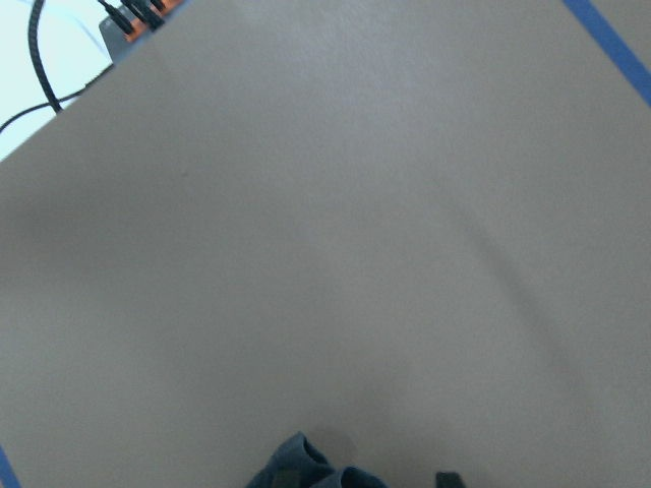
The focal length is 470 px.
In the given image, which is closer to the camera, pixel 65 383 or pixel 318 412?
pixel 318 412

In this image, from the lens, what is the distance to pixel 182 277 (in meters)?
0.258

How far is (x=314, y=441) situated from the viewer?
9.38 inches

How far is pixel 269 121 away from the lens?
10.10 inches

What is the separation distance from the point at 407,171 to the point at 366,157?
0.88 inches

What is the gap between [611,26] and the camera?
0.230 m

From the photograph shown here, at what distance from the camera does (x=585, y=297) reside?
0.223 meters

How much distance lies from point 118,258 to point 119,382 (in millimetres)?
68

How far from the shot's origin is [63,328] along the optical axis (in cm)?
26.6

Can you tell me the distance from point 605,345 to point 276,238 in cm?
16.8

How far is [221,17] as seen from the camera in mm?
266

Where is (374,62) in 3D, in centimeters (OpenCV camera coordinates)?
(2.5, -9.5, 24.9)

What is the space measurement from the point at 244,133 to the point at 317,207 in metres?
0.059

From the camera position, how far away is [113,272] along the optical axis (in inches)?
10.41

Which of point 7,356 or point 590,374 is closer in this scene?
point 590,374

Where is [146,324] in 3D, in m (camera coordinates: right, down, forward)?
(-0.099, 0.045, 0.258)

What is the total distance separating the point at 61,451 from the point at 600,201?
1.020ft

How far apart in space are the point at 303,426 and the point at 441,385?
0.238 feet

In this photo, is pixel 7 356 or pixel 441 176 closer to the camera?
pixel 441 176

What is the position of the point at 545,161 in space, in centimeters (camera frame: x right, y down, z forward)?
(10.7, -4.0, 23.0)

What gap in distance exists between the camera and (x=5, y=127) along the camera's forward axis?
1.306 feet
